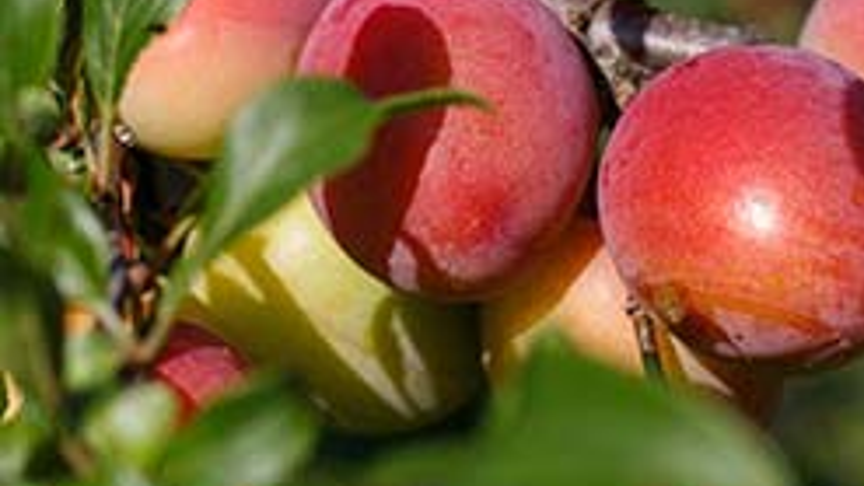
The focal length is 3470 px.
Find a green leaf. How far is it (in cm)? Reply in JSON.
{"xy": [550, 477], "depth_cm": 30.8}
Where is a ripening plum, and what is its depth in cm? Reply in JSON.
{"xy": [767, 208], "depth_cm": 44.0}
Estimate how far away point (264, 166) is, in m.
0.372
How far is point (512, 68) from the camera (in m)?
0.451
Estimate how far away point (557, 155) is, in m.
0.455
